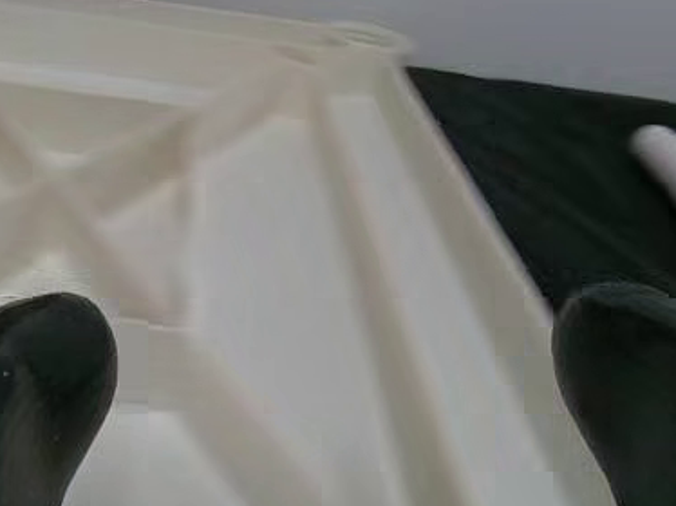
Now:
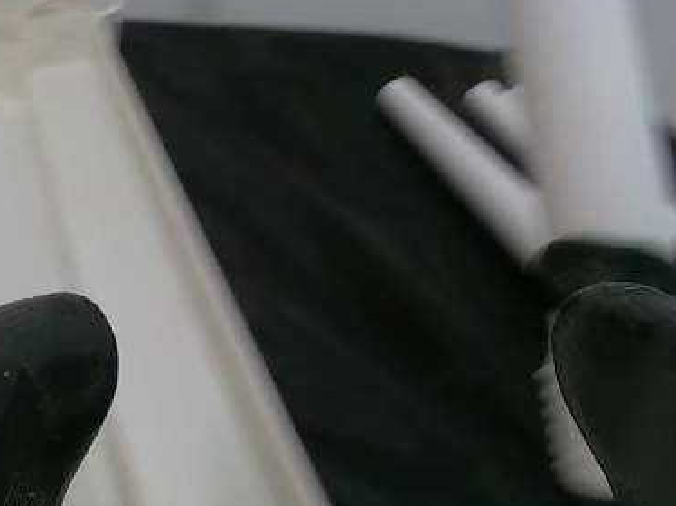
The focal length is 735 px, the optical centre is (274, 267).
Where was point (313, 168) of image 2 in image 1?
[607, 217]
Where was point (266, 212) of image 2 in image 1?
[559, 251]
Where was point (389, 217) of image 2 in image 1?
out of view
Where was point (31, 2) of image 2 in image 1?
[327, 33]
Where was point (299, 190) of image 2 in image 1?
[593, 236]
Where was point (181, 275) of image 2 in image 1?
[483, 289]
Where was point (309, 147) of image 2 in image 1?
[602, 196]
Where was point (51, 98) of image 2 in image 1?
[345, 115]
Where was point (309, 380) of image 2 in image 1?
hidden
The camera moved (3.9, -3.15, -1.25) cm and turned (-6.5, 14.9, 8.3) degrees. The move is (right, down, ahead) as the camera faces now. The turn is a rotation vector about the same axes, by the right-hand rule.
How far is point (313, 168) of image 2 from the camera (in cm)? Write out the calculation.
Match in image 1: (607, 217)
Lens distortion: small
With the camera's turn undone = (607, 217) rotated by (6.5, -14.9, -8.3) degrees = (385, 107)
Parallax in x = 385 - 313 = 72 px
Pixels from centre = 385 - 274 = 111 px
Depth = (focal length × move right - pixels from centre × move ahead) / parallax = (735 × 3.9 - 111 × (-1.25)) / 72 = (2866.5 - (-138.75)) / 72 = 3005.25 / 72 = 41.7 cm
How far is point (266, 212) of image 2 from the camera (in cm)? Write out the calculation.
Match in image 1: (559, 251)
Lens distortion: small
With the camera's turn undone = (559, 251) rotated by (6.5, -14.9, -8.3) degrees = (347, 145)
Parallax in x = 347 - 266 = 81 px
Pixels from centre = 347 - 274 = 73 px
Depth = (focal length × move right - pixels from centre × move ahead) / parallax = (735 × 3.9 - 73 × (-1.25)) / 81 = (2866.5 - (-91.25)) / 81 = 2957.75 / 81 = 36.5 cm
